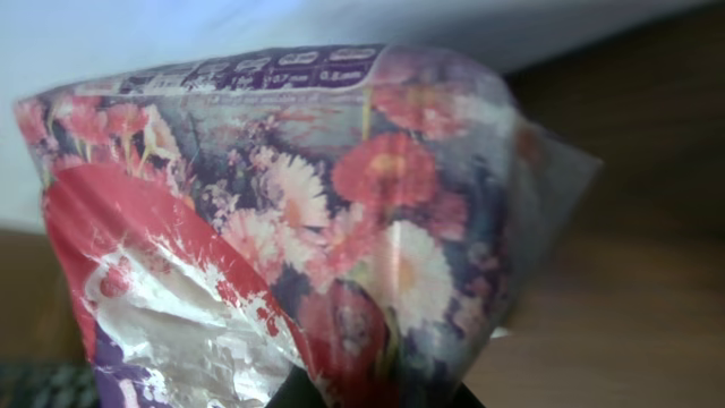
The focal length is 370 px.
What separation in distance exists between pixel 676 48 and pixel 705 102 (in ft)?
0.117

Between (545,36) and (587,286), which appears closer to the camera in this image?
(587,286)

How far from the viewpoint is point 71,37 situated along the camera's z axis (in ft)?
0.741

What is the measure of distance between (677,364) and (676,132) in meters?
0.112

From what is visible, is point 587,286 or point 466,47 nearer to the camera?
point 587,286

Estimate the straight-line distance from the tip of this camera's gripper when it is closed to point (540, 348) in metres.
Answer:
0.148

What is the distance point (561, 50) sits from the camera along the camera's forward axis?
225 mm

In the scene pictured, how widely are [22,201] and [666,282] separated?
0.762 metres

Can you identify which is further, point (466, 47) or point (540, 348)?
point (466, 47)

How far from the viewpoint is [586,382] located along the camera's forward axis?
181 millimetres

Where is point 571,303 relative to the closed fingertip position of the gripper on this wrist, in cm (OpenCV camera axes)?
(11.3, 1.9, 9.9)

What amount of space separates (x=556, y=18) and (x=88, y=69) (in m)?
0.301

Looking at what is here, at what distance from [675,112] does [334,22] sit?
18.6 cm

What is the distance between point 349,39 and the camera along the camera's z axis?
0.216 meters

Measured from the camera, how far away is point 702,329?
0.529 ft

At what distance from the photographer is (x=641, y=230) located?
0.603 feet

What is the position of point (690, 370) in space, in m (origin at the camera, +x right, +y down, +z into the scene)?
(0.145, 0.074, 0.160)

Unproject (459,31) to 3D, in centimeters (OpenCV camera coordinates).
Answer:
(5.8, -9.8, 21.0)

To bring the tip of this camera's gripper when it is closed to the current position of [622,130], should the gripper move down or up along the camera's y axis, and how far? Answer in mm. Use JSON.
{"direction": "up", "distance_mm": 74}

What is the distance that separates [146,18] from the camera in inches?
8.19

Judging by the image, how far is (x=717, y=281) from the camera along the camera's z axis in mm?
163

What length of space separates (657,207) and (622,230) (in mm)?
19

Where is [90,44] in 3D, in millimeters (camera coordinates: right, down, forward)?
(-170, -100, 230)

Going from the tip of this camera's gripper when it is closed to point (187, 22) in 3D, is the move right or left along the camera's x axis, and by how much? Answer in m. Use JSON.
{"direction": "left", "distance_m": 0.098}

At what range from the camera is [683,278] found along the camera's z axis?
0.169m
